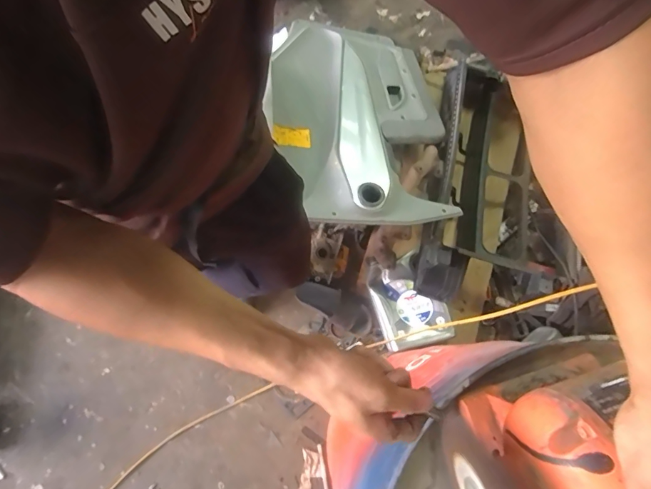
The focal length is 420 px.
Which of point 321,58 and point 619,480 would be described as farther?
point 321,58

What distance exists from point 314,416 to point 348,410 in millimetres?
1007

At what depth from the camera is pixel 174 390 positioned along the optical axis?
1.33 meters

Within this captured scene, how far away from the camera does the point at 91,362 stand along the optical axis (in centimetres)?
134.5

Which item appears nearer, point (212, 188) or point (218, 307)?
point (218, 307)

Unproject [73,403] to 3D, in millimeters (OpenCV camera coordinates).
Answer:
(-804, 508, 1312)

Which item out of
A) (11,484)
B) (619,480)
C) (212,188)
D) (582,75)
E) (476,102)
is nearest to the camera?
(582,75)

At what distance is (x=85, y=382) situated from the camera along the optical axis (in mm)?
1330

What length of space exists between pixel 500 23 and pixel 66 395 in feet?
5.11

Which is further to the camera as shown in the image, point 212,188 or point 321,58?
point 321,58

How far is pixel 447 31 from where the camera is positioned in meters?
1.70

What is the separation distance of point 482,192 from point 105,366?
53.36 inches

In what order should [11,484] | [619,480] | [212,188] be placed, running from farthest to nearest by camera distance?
[11,484], [212,188], [619,480]

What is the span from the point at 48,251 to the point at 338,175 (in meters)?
0.83

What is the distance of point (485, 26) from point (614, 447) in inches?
11.89

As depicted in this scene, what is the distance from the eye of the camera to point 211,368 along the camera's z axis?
135.7 cm

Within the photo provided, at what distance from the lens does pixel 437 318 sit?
4.221 ft

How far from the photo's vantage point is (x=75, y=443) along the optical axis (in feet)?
4.21

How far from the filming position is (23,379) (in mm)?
1303

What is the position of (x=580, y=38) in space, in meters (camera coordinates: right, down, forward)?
(0.115, -0.093, 0.190)

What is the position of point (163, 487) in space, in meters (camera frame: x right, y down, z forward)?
(-0.498, 0.748, 1.267)

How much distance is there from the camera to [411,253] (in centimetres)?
137.9

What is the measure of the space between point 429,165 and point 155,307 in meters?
1.10
